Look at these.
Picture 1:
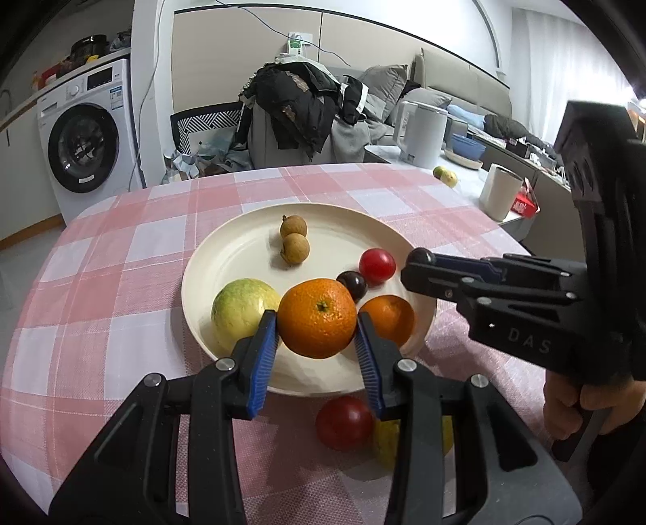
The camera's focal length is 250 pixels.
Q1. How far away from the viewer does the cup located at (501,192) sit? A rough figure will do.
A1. 608 mm

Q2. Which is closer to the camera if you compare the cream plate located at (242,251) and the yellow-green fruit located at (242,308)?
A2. The yellow-green fruit

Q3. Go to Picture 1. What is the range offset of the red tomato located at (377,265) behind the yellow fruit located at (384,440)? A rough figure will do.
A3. 128 mm

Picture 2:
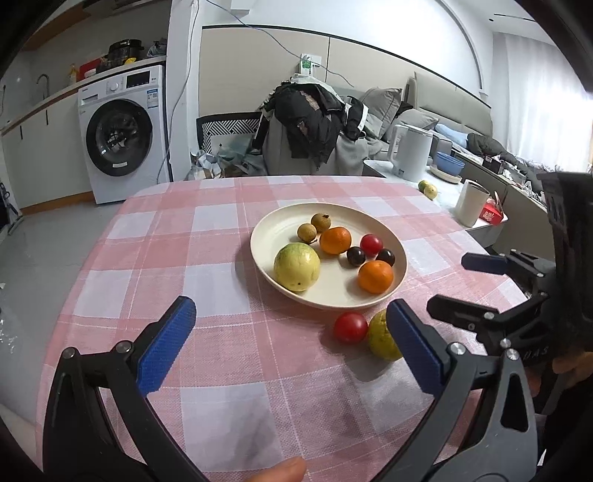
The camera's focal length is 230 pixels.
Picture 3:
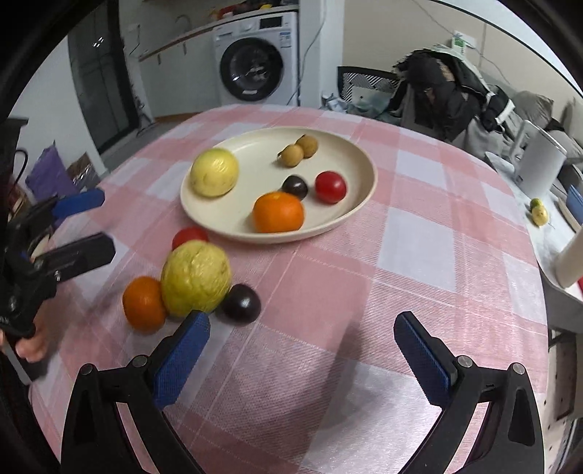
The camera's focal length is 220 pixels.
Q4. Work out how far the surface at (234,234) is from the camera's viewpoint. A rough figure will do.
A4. 159 mm

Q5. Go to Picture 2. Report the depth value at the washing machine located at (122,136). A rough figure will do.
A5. 1145 mm

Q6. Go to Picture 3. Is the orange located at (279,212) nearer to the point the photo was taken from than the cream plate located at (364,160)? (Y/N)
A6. Y

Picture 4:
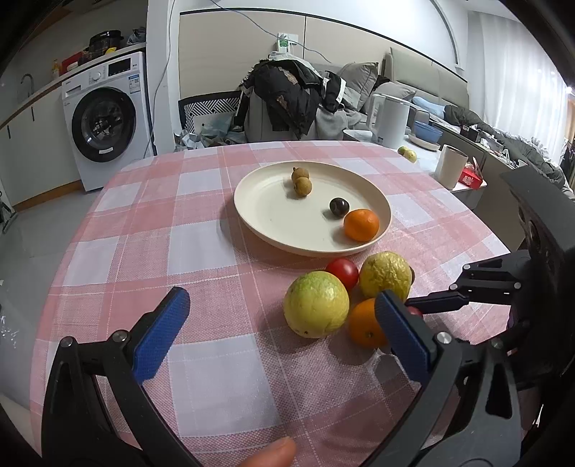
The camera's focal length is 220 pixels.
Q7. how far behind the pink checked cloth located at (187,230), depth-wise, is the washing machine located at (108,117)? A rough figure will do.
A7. 905 mm

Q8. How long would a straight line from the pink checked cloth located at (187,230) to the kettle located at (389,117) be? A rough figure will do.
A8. 1069 mm

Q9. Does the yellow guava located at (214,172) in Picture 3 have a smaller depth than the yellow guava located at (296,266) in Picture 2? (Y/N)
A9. Y

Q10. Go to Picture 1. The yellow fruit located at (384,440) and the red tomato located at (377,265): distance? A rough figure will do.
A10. 161 mm

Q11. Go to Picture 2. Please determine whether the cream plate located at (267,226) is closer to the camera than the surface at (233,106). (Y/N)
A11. Y

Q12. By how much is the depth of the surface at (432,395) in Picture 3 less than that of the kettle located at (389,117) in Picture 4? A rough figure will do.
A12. 858 mm

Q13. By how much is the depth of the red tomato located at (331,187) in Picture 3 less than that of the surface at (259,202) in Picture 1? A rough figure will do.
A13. 177 mm

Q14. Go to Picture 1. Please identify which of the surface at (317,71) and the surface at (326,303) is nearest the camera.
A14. The surface at (326,303)

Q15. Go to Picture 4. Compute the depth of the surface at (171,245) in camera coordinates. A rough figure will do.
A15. 278 mm

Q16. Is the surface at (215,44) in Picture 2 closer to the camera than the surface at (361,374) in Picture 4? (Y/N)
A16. N

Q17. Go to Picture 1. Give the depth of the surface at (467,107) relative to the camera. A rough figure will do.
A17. 2328 mm

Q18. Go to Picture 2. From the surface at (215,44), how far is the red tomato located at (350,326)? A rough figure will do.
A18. 2393 mm

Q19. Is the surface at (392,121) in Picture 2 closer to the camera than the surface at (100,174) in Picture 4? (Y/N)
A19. N

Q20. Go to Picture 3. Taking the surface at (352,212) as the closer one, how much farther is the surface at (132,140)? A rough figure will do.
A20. 1701 mm

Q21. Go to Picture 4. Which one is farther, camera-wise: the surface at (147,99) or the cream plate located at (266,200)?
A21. The surface at (147,99)

